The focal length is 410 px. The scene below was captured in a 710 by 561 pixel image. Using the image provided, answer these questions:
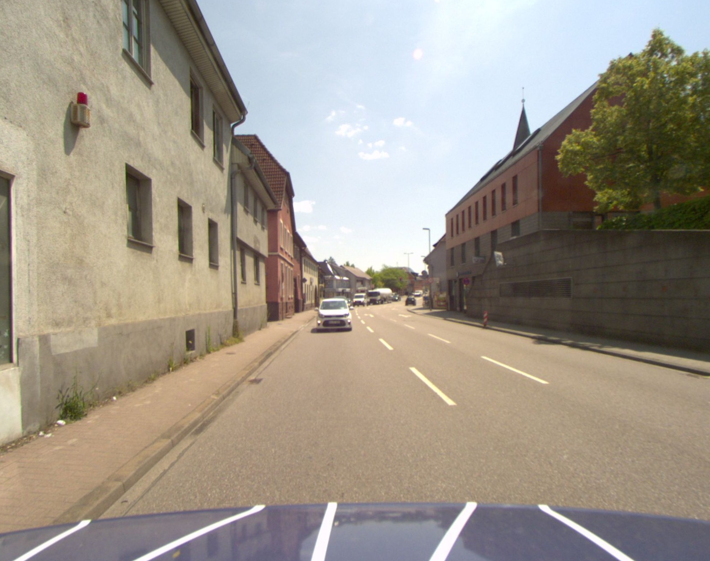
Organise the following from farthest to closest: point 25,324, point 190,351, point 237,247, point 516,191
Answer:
1. point 516,191
2. point 237,247
3. point 190,351
4. point 25,324

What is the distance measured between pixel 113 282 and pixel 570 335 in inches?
615

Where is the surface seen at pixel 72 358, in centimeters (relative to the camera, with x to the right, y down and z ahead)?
(-339, 93, 470)

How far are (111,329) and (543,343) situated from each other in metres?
13.1

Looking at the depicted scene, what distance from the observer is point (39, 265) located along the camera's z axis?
427cm

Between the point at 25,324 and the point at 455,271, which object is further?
the point at 455,271

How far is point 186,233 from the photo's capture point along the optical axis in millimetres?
9193

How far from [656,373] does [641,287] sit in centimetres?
417

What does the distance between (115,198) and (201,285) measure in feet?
13.6

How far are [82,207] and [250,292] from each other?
34.3 feet

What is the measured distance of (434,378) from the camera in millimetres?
8315

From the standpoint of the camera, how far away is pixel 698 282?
10.6m

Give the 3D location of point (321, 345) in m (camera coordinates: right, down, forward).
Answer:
(-1.21, 2.24, 13.85)

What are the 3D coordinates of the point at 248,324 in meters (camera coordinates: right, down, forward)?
(-3.94, 1.60, 14.75)

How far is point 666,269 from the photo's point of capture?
11549mm

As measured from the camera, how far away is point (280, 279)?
2485 cm

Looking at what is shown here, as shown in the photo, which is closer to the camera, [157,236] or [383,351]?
[157,236]

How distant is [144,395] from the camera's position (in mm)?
6263

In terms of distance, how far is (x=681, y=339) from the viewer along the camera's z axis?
11029mm

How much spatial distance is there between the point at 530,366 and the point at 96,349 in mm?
8694

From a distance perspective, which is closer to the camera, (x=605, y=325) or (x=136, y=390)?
(x=136, y=390)

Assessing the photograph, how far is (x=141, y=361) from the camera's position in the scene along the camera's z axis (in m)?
6.41

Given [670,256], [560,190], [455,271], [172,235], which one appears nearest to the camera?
[172,235]
